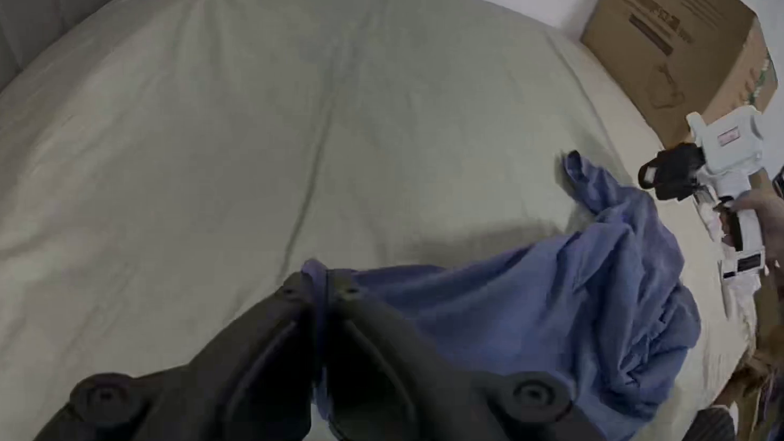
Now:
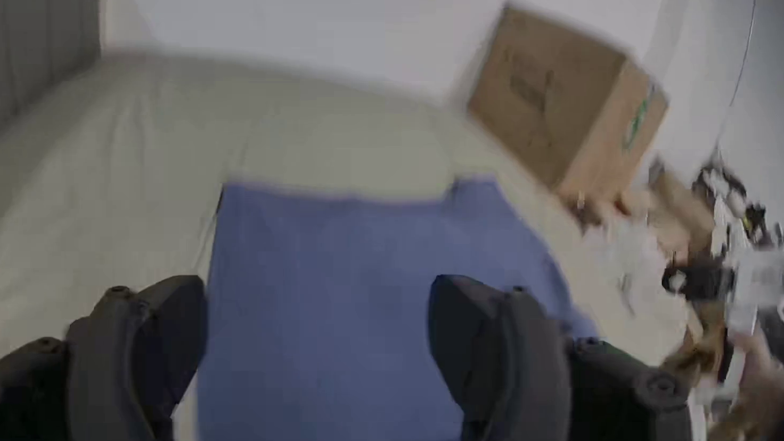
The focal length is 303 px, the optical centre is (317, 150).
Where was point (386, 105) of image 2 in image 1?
[497, 27]
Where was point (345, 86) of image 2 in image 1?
[453, 1]
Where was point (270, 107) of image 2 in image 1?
[373, 14]
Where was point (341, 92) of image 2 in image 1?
[448, 8]
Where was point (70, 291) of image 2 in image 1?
[107, 252]
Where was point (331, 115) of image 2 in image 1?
[444, 29]
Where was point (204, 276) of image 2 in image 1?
[316, 228]
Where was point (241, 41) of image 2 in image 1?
out of view
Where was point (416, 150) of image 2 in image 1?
[542, 79]
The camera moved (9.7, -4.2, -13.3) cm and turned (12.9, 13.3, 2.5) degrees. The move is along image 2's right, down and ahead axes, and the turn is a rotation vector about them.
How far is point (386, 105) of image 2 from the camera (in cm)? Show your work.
Match in image 1: (497, 27)
Lens distortion: too large to triangulate
Depth ≈ 116.9 cm
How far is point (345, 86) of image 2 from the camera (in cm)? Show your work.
Match in image 1: (453, 1)
Lens distortion: too large to triangulate
Depth ≈ 112.7 cm
